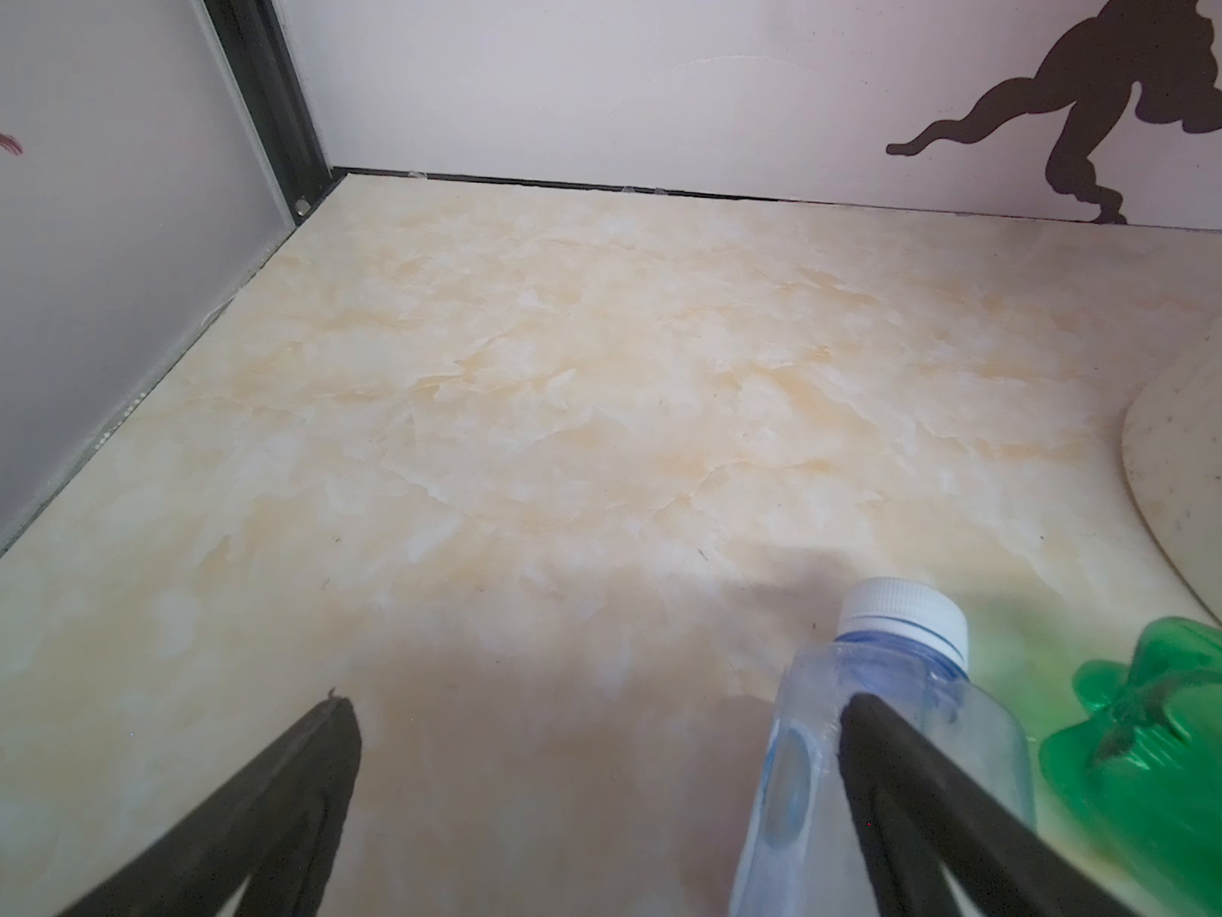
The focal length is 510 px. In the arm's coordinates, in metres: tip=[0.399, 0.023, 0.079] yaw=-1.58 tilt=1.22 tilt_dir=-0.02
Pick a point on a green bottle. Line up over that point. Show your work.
Green bottle: at (1183, 775)
Where the gripper would land: (587, 810)
Error right in the picture: about 0.129 m
Error up in the picture: about -0.003 m
Picture right, in the arm's axes = (cos(yaw), sin(yaw)) = (cos(-1.58), sin(-1.58)) = (-0.009, -1.000)
Picture up, in the arm's axes = (-sin(yaw), cos(yaw)) = (1.000, -0.009)
Move = error right * picture right + error up * picture up = 0.129 * (-0.009, -1.000) + (-0.003) * (1.000, -0.009) = (-0.004, -0.129) m
Goal = tip + move = (0.399, 0.023) + (-0.004, -0.129) = (0.395, -0.106) m
Distance to move = sqrt((-0.004)^2 + (-0.129)^2) = 0.129 m
Lined up to begin with (within 0.02 m)? 0.129 >= 0.02, so no
